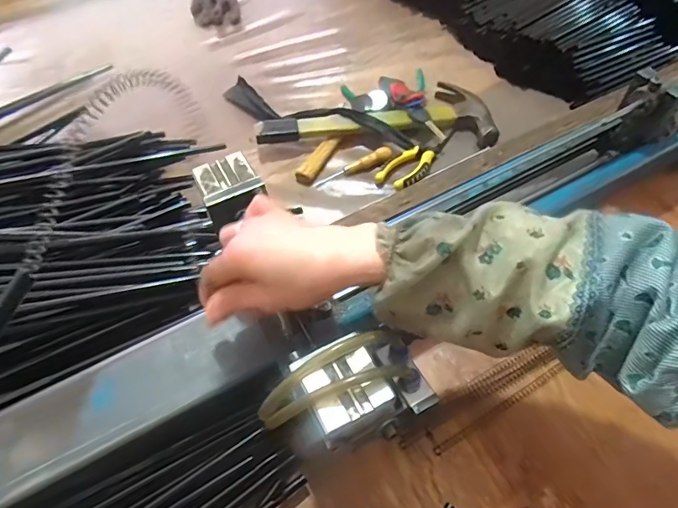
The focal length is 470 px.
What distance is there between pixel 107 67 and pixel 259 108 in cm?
30.3

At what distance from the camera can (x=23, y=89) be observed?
2.640 ft

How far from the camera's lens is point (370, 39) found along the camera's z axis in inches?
33.52

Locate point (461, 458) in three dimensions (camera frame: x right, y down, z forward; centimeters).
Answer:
(11.7, 19.5, 44.6)

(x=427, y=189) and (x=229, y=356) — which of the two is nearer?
(x=229, y=356)

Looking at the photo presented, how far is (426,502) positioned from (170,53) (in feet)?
2.702

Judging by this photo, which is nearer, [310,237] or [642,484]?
[310,237]

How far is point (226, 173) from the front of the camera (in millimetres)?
442

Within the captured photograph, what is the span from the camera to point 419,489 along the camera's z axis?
430 millimetres

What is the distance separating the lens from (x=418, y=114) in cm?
68.7

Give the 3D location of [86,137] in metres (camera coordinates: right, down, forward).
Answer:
(-0.368, -0.171, 0.684)

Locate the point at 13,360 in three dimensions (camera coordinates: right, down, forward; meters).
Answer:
(-0.292, 0.096, 0.421)

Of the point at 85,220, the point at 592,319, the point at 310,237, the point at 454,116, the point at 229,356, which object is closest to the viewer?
the point at 592,319

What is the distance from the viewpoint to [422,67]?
782 mm

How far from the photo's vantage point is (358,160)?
653mm

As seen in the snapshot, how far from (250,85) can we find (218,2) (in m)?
0.256

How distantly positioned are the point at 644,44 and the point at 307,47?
0.562m

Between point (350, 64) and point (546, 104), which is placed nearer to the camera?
point (546, 104)

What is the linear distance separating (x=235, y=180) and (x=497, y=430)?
0.347 m

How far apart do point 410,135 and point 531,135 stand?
0.168 meters

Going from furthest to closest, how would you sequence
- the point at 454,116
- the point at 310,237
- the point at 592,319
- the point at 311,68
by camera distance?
the point at 311,68, the point at 454,116, the point at 310,237, the point at 592,319

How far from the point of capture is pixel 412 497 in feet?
1.394

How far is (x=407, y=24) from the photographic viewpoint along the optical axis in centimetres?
86.0
